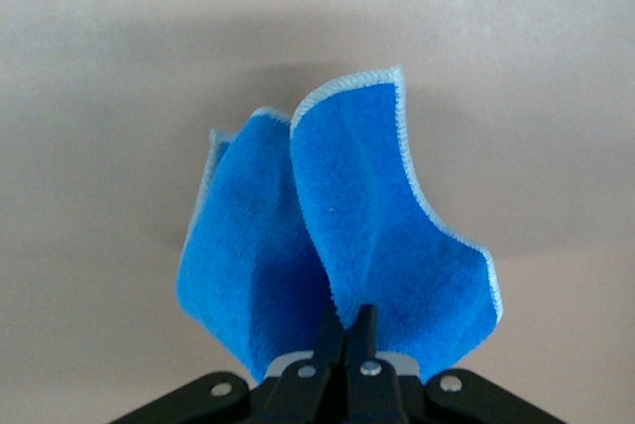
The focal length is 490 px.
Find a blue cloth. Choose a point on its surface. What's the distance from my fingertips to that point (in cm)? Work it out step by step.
Where the fingertips would meet: pixel (351, 328), depth ≈ 16.4 cm
Blue cloth: pixel (387, 255), depth ≈ 15.5 cm
Forward = object depth - fingertip depth = 15.5 - 16.4 = -0.9 cm
Right of the fingertips ≈ 1.2 cm
Down from the fingertips ≈ -2.7 cm
Total distance = sqrt(forward^2 + right^2 + down^2) = sqrt((-0.9)^2 + 1.2^2 + (-2.7)^2) = 3.1 cm
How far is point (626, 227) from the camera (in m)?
0.356
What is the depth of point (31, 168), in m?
0.333
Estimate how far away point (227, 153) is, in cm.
17.3
